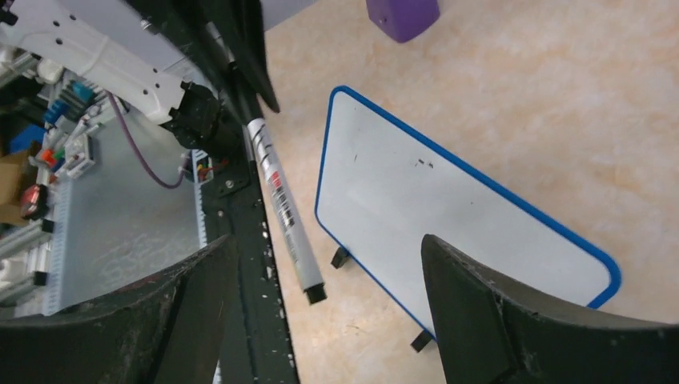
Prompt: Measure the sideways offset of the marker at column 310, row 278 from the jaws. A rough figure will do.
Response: Around 1cm left.

